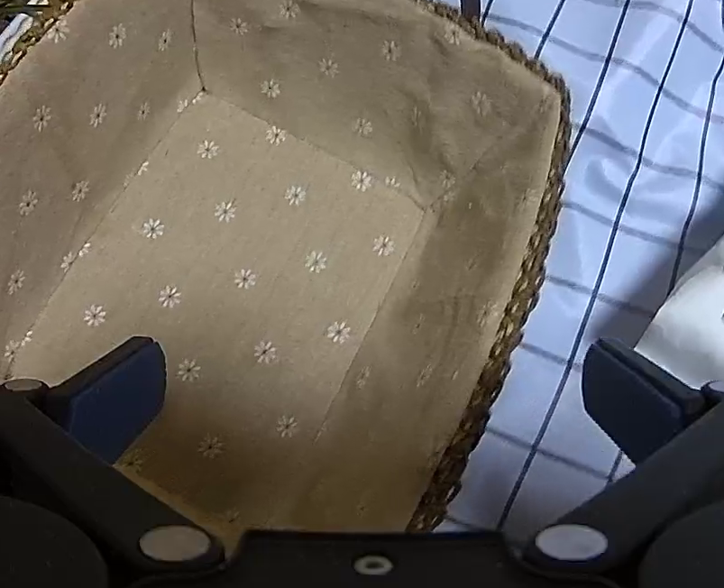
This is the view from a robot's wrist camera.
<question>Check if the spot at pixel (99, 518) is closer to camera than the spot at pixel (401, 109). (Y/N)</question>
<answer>Y</answer>
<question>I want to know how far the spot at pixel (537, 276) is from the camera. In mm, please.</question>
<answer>222</answer>
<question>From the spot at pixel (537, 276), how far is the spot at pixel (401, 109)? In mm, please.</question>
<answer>103</answer>
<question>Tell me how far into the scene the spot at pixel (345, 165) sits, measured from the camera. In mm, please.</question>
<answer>310</answer>
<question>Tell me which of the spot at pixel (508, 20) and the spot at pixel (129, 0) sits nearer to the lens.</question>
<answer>spot at pixel (129, 0)</answer>
